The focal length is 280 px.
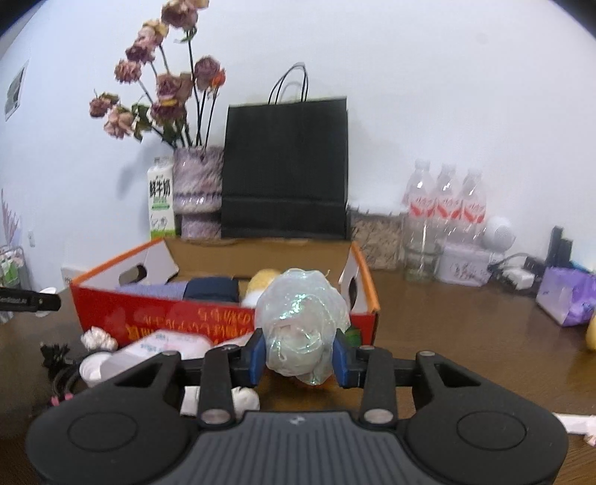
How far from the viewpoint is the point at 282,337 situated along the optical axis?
12.4 cm

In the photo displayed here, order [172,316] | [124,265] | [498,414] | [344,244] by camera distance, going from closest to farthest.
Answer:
[498,414], [172,316], [124,265], [344,244]

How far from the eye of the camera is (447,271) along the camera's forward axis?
46.7cm

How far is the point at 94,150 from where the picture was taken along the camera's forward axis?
724 millimetres

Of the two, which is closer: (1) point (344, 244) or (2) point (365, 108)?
(1) point (344, 244)

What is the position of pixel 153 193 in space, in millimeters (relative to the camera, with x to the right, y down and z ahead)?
(-357, -187, 597)

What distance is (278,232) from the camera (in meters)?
0.546

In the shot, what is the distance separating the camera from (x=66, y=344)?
0.237 m

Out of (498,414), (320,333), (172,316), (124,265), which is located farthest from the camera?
(124,265)

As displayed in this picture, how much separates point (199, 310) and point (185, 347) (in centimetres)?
3.6

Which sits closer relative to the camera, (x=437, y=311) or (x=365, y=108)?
(x=437, y=311)

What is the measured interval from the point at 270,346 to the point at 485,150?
64.8 centimetres

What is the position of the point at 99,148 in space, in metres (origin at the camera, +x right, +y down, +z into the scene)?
(-0.701, -0.426, 0.717)

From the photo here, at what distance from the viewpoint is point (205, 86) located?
42.8 centimetres

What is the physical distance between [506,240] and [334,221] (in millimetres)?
389

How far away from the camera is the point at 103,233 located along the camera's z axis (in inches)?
32.15

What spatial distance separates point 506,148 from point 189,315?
70.5 cm

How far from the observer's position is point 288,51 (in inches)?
20.15

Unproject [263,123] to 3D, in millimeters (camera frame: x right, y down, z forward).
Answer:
(-70, -289, 492)

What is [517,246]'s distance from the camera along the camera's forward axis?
0.526 m

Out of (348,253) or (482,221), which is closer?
(348,253)

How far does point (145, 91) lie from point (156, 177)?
1.109ft

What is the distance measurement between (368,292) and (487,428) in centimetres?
20.7
